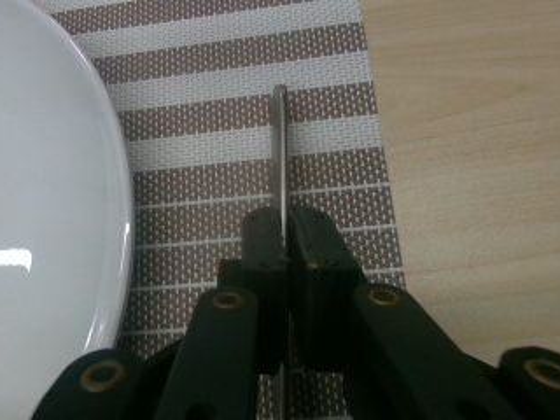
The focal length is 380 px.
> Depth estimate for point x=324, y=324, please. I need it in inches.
The z-distance from the camera to point x=324, y=324 is 3 inches.
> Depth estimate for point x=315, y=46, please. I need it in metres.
In camera coordinates, point x=315, y=46 has a depth of 0.13 metres.
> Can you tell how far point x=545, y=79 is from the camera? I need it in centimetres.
The camera is separated from point x=545, y=79 by 12 centimetres.
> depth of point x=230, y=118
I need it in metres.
The depth of point x=230, y=118 is 0.12 metres.
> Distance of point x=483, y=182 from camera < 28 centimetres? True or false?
True.
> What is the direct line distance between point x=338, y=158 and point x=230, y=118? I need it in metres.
Point x=338, y=158 and point x=230, y=118 are 0.04 metres apart.
